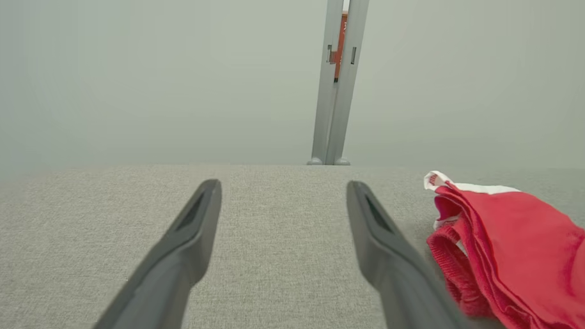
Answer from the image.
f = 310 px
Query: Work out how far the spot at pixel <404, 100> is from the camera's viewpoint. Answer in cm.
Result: Looks like 73.9 centimeters.
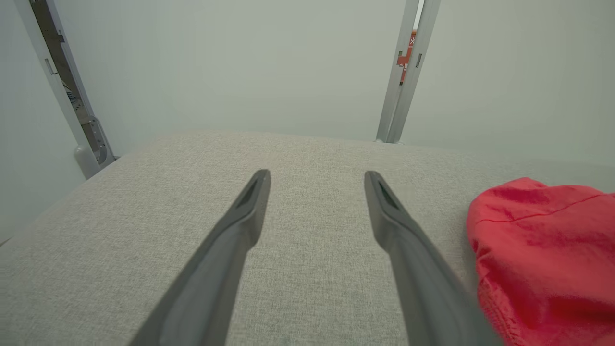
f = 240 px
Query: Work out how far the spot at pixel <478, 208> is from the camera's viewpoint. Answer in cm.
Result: Looks like 22.3 centimeters.
